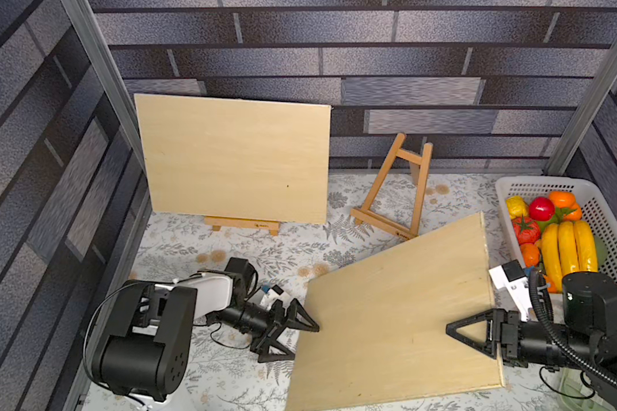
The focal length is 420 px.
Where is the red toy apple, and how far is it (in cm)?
(541, 209), 101.9 cm
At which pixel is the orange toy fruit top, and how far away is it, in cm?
(565, 200), 103.6 cm
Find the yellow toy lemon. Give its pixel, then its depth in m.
(517, 207), 1.050 m
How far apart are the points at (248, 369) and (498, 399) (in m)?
0.513
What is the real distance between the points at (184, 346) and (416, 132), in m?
0.876
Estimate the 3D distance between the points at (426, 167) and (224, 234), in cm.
54.5
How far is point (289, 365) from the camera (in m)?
0.877
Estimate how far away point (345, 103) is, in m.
1.101
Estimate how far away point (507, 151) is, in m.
1.227
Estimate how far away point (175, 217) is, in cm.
113.2
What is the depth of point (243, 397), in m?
0.837
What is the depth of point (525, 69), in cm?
102.9
